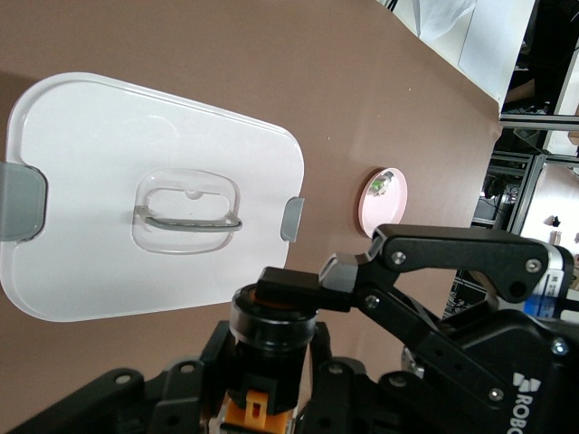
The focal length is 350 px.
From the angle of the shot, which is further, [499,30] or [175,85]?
[499,30]

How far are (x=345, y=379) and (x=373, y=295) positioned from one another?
0.043m

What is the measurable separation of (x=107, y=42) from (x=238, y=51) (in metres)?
0.185

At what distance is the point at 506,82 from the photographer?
1162 millimetres

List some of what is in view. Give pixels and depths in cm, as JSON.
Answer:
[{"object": "switch", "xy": [272, 347], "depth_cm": 13.2}]

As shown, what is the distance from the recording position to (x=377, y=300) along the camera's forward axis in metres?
0.146

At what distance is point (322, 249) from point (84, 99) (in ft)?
1.850

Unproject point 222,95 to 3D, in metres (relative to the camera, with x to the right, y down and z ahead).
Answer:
(-0.108, -0.192, 0.536)

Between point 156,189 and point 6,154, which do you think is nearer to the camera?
point 6,154

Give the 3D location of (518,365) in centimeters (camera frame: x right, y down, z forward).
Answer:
(9.1, 5.8, 14.0)

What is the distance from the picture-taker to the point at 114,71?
0.438 m

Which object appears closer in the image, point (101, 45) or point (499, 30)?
point (101, 45)

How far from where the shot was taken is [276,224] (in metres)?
0.474

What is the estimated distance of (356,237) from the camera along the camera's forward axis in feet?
2.782

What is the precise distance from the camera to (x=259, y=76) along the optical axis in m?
0.568

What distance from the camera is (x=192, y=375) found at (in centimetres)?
11.3

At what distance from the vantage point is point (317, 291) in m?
0.145

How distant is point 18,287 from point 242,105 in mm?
388
